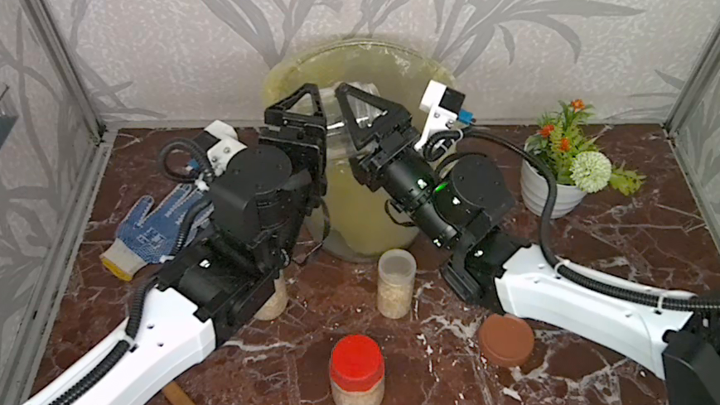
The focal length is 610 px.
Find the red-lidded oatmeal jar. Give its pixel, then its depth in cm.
(356, 365), 78.0 cm
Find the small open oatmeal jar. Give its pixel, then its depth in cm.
(396, 279), 91.6 cm
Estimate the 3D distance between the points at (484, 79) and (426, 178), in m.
0.59
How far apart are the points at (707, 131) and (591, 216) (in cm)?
31.7
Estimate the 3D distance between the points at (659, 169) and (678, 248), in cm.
17.6
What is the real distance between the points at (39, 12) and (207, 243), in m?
0.69
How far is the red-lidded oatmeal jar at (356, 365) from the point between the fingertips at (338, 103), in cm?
33.4
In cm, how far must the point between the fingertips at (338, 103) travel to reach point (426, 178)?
13.9
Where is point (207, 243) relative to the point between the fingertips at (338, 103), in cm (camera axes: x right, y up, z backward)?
-11.9, -15.0, 13.5
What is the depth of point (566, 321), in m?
0.57
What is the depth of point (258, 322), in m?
0.96
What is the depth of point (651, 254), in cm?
104.1
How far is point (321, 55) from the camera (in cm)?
94.8
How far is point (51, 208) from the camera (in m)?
1.12
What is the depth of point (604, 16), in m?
1.09
